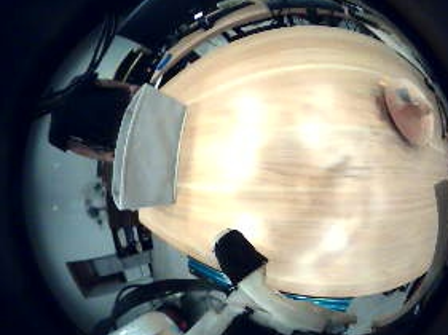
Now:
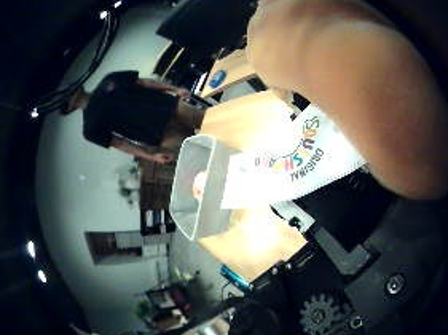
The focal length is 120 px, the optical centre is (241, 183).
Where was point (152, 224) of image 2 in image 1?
[126, 243]
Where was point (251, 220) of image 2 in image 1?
[196, 175]
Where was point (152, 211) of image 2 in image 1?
[123, 229]
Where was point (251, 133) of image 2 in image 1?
[191, 89]
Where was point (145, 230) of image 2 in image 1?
[121, 252]
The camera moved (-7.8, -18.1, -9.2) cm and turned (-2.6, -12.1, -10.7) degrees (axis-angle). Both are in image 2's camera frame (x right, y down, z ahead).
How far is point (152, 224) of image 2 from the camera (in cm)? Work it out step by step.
Match in image 1: (126, 243)
Lens distortion: too large to triangulate
Depth: about 202.7 cm
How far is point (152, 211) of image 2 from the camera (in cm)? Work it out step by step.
Match in image 1: (123, 229)
Lens distortion: too large to triangulate
Depth: about 202.2 cm
